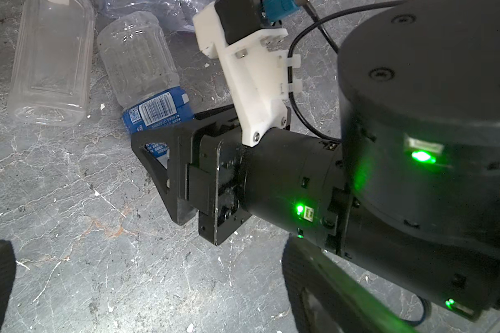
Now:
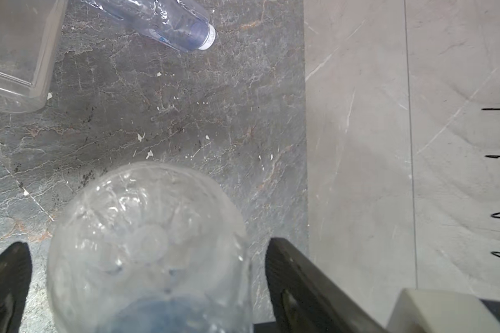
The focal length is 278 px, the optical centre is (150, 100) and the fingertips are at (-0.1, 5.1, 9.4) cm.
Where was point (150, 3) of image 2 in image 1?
out of view
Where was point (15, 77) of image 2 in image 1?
[59, 92]
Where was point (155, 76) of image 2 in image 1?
[202, 68]
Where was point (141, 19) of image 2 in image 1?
[170, 16]
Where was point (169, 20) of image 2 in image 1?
[197, 8]
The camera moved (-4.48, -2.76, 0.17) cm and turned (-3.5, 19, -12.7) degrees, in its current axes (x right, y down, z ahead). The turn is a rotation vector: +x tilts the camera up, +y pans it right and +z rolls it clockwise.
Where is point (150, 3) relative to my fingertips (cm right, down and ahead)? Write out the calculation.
Same point in image 1: out of view, so can't triangulate
Depth ≈ 26.2 cm
Right of the camera ≈ 0.0 cm
Down from the camera ≈ -8.5 cm
From the fingertips = (right, down, depth) - fingertips = (0.0, -8.5, 26.2) - (-0.1, 5.1, 9.4) = (0.1, -13.6, 16.8) cm
Between the fingers? no
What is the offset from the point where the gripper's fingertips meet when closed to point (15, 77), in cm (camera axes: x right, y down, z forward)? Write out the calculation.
Same point in image 1: (59, 92)
Lens distortion: small
Without the rotation = (59, 92) rotated by (3.5, -19, 12.7) degrees = (-53, 36)
Disparity in x = -53 - 15 = -68 px
Pixels from centre = -53 - 150 = -203 px
Depth = (focal length · move right - pixels from centre · move ahead) / disparity = (278 · (-4.48) - (-203) · 0.17) / (-68) = (-1245.44 - (-34.51)) / (-68) = -1210.93 / (-68) = 17.8 cm
Right of the camera ≈ -8.8 cm
Down from the camera ≈ -1.3 cm
From the fingertips = (right, down, depth) - fingertips = (-8.8, -1.3, 17.8) - (-0.1, 5.1, 9.4) = (-8.7, -6.4, 8.4) cm
Between the fingers? no
